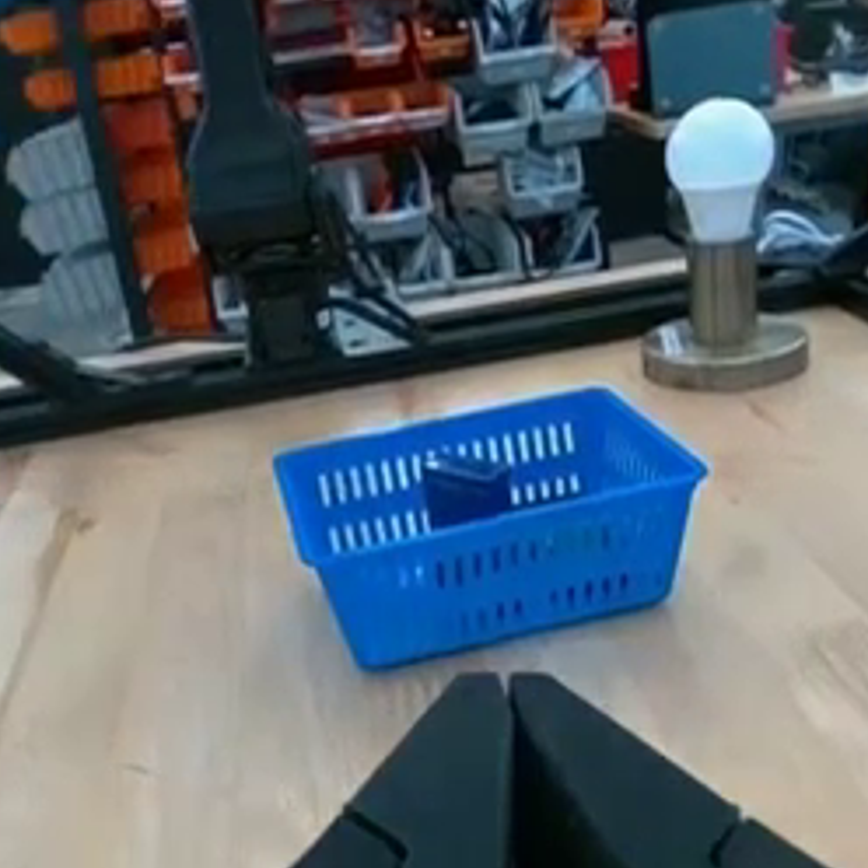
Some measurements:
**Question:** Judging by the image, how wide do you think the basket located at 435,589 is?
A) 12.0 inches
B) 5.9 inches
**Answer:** B

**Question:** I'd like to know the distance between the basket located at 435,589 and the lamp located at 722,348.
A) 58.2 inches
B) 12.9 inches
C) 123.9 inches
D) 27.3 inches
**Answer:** B

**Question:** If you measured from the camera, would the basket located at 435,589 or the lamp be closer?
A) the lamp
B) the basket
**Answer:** B

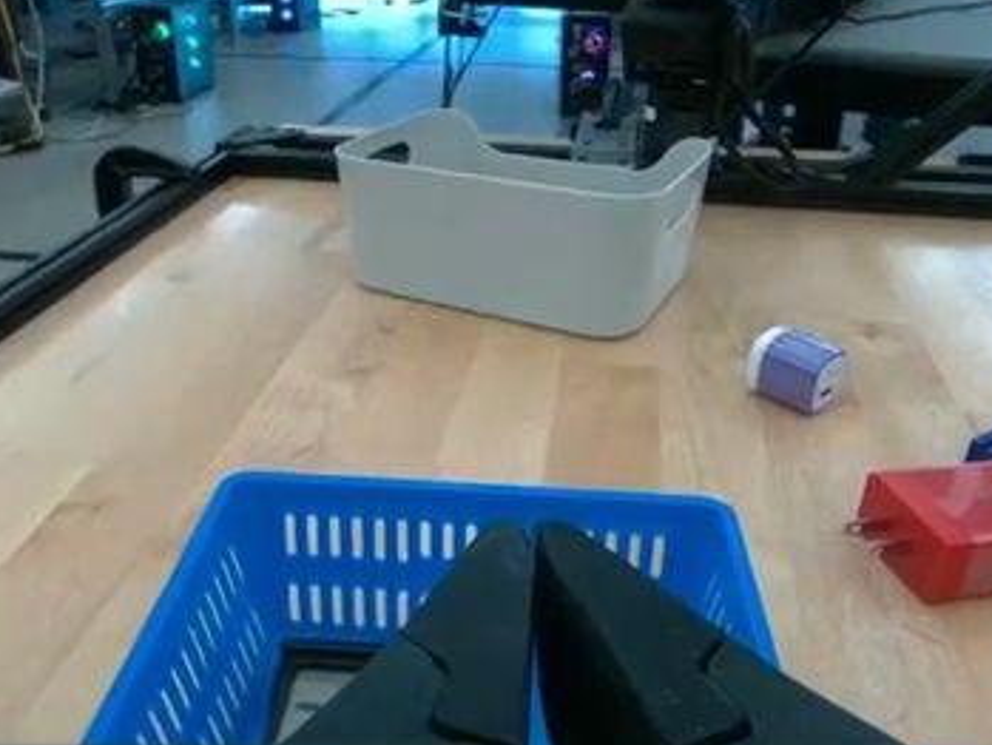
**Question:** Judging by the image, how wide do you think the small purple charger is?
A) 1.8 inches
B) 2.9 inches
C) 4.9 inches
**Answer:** A

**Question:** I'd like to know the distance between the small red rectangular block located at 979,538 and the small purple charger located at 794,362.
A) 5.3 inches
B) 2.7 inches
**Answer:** A

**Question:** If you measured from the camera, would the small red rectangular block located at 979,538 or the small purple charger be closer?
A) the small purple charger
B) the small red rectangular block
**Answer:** B

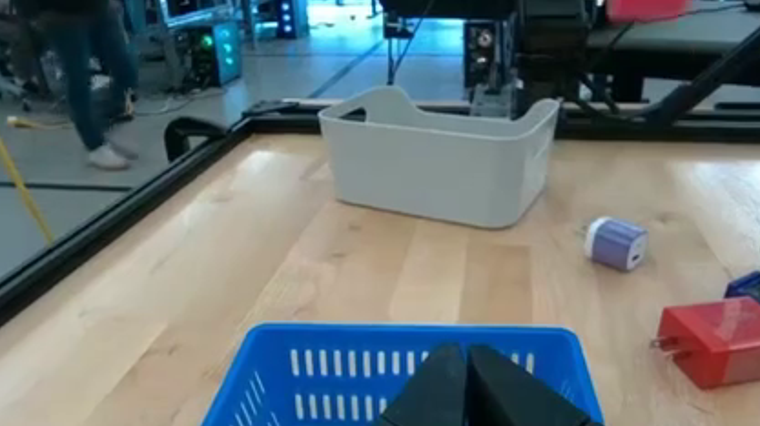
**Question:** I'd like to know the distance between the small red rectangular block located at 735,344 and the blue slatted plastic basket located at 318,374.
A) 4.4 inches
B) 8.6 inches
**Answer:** B

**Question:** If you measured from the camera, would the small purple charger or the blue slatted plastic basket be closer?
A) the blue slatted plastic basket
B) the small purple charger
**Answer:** A

